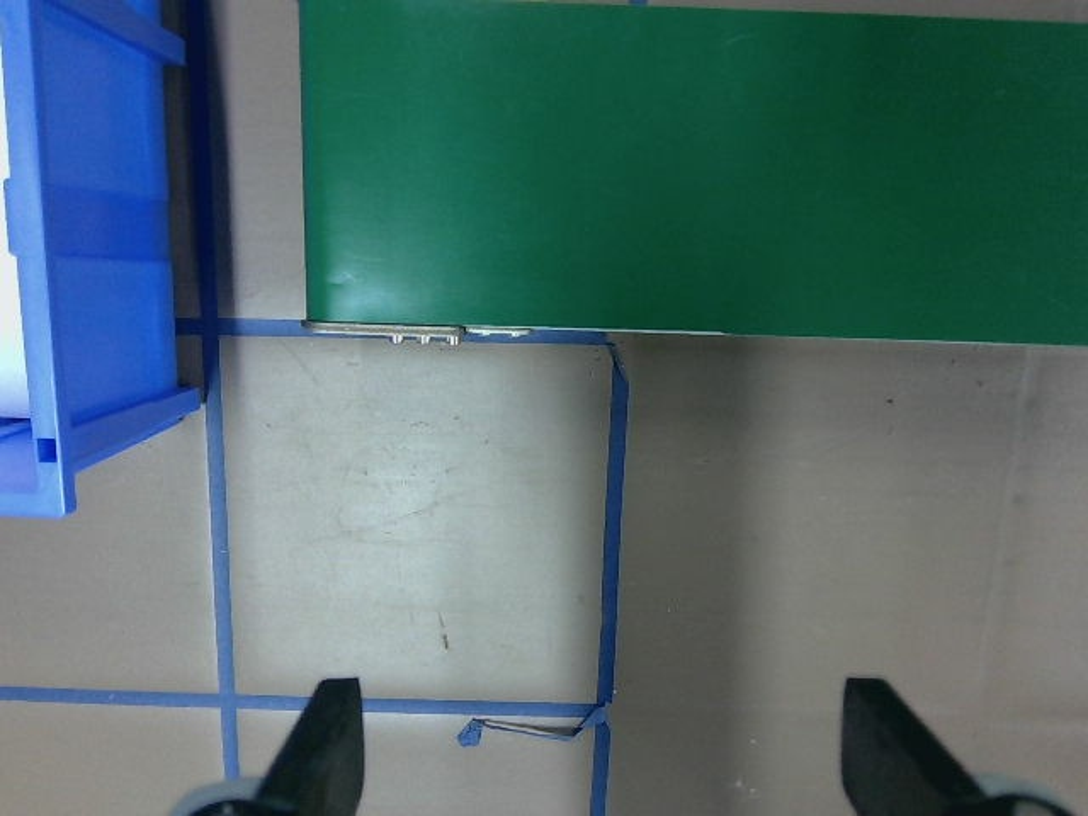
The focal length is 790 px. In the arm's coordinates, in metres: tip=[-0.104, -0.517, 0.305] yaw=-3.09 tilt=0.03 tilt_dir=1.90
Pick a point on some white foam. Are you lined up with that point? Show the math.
White foam: pixel (9, 369)
Spot straight below the gripper: (569, 435)
Error right in the picture ~ -0.311 m
Error up in the picture ~ 0.048 m
Picture right, in the arm's axes = (cos(yaw), sin(yaw)) = (cos(-3.09), sin(-3.09)) = (-0.999, -0.052)
Picture up, in the arm's axes = (-sin(yaw), cos(yaw)) = (0.052, -0.999)
Move = error right * picture right + error up * picture up = -0.311 * (-0.999, -0.052) + 0.048 * (0.052, -0.999) = (0.313, -0.032) m
Target = tip + move = (-0.104, -0.517) + (0.313, -0.032) = (0.209, -0.549) m
Distance to move = sqrt(0.313**2 + (-0.032)**2) = 0.315 m
Lined up (within 0.02 m)? 0.315 >= 0.02, so no
